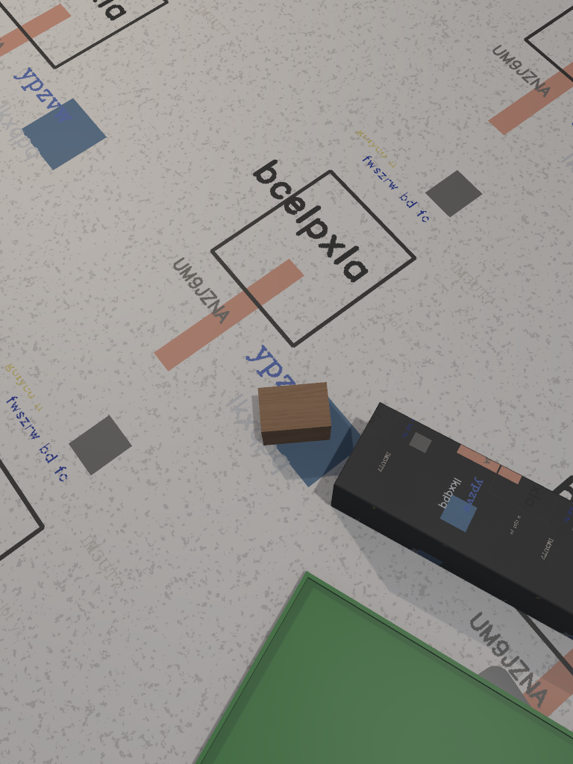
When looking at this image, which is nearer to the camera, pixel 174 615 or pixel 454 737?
pixel 454 737

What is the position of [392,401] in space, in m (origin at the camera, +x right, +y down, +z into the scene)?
(0.081, 0.015, 0.592)

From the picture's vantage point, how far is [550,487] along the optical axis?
22.24 inches

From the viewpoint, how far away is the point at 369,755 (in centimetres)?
50.2

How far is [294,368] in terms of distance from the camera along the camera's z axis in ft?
1.978

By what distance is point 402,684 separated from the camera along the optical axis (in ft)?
1.694

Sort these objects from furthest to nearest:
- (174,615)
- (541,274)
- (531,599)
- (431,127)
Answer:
(431,127) > (541,274) > (174,615) > (531,599)

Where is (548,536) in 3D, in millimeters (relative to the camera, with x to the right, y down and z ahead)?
(164, 97, 484)

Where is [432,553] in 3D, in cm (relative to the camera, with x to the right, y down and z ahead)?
(9.8, 11.6, 52.2)

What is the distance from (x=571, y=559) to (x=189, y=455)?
27.4 centimetres

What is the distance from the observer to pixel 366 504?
1.644 feet

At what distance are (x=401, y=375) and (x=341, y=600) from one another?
0.176 metres

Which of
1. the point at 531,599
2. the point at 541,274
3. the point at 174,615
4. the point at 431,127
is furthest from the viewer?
the point at 431,127

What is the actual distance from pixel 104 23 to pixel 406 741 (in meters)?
0.667

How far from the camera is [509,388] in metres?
0.593

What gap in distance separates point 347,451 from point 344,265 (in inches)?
6.19

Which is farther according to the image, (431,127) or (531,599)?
(431,127)

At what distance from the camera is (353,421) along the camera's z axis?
1.924ft

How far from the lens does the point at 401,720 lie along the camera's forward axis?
0.509 meters

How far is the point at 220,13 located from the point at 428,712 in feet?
2.068

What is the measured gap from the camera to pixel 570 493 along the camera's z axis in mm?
563

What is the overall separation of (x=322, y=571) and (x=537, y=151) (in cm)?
40.4
